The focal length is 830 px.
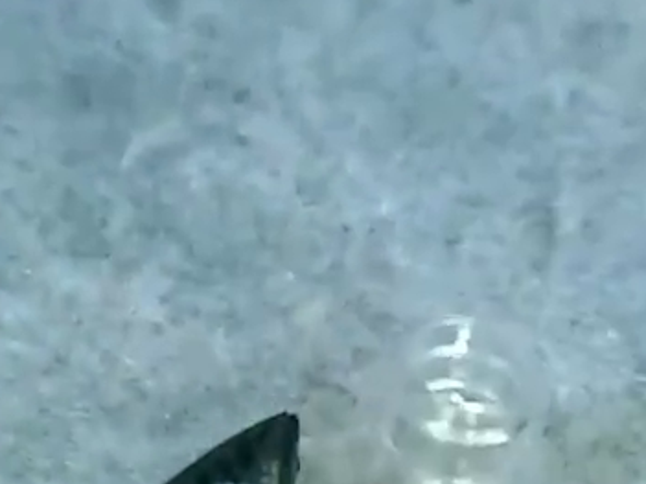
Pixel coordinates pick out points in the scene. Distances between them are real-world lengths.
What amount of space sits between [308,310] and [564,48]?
51 mm

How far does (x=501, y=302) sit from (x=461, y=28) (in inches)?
1.51

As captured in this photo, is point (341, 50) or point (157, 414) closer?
point (341, 50)

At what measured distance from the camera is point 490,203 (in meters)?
0.107

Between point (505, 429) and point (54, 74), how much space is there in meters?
0.081

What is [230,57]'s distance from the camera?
4.12 inches

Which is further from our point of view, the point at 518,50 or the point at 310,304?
the point at 310,304

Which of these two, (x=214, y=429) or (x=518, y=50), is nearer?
(x=518, y=50)

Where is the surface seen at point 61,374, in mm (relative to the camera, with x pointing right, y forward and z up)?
(-43, 139, -22)

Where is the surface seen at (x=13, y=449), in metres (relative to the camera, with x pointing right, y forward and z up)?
(-0.055, 0.151, -0.037)

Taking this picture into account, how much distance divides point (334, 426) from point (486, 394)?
26 millimetres

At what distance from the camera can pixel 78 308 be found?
0.131 m

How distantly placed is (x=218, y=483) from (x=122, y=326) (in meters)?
0.036

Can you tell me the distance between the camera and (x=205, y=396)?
0.135m

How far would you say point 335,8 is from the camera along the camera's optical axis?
3.89 inches

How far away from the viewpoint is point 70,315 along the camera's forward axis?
0.432ft

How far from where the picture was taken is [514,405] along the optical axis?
0.123 m

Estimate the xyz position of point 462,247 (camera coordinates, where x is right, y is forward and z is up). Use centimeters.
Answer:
(1.9, 11.1, -0.1)

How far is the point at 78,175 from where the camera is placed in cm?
11.8

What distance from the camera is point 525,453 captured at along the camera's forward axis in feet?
0.416
